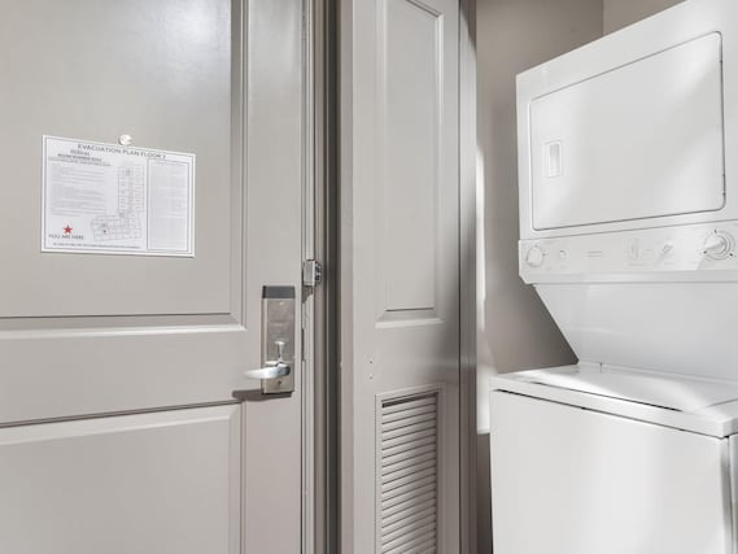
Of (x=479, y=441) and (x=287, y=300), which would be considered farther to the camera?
(x=479, y=441)

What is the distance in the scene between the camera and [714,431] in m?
0.95

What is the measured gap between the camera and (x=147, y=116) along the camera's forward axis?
1159 mm

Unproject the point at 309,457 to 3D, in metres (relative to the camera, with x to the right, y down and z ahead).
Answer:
(-0.16, 0.47, 1.36)

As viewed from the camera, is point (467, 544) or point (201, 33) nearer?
point (201, 33)

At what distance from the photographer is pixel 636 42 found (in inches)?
47.6

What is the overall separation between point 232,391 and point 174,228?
412mm

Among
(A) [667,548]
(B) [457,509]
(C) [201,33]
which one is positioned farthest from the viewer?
(B) [457,509]

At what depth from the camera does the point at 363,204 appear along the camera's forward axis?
130 centimetres

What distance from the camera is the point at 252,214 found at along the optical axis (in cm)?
128

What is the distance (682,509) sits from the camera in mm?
977

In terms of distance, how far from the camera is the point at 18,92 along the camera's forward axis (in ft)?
3.36

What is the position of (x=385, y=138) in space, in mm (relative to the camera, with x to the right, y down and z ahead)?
(44, -366, 1378)

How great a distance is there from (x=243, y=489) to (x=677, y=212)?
1.18m

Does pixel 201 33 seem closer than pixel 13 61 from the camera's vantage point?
No

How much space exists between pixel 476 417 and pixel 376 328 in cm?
53

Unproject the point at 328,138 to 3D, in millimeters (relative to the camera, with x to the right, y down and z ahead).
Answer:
(-108, -370, 1390)

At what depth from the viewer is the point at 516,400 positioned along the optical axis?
131cm

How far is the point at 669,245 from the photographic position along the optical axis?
1.14m

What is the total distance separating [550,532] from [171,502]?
88 centimetres

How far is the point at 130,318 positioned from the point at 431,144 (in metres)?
0.93

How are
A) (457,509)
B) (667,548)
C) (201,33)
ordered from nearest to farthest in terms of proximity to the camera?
(667,548) → (201,33) → (457,509)

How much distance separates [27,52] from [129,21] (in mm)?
221
